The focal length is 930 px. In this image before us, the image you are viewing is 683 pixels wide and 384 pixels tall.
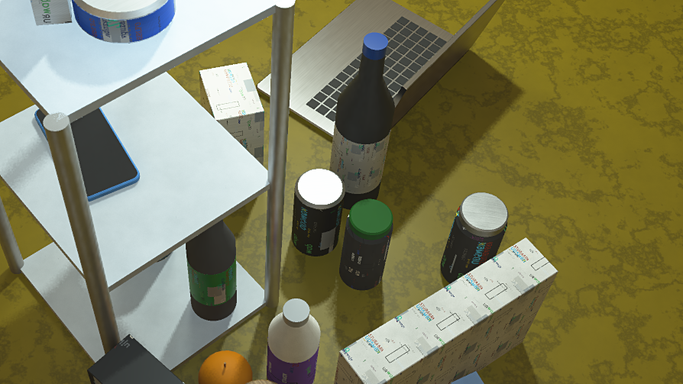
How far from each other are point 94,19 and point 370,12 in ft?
2.892

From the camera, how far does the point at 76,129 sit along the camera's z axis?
1.040 m

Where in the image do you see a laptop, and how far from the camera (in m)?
(403, 58), 1.522 m

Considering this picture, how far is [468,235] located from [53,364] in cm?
54.6

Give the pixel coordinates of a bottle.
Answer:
(292,345)

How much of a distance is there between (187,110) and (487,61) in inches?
25.31

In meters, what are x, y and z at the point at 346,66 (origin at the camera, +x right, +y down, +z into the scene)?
(0.008, -0.203, 1.503)

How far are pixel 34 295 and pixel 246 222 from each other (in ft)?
0.981

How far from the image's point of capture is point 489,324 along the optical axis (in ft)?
3.554

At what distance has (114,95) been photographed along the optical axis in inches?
29.45

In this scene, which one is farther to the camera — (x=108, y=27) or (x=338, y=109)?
(x=338, y=109)

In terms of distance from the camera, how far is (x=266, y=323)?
1229 millimetres

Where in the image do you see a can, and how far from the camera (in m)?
[317,211], 1.206 m

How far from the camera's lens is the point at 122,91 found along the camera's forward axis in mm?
752

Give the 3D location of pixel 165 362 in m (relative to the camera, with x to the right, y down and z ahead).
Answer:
(-0.221, 0.214, 1.174)

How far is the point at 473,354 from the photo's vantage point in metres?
1.135

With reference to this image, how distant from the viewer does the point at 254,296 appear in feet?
4.069

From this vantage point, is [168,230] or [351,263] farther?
[351,263]

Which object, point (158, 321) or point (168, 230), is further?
point (158, 321)

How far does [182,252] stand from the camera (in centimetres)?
127.2
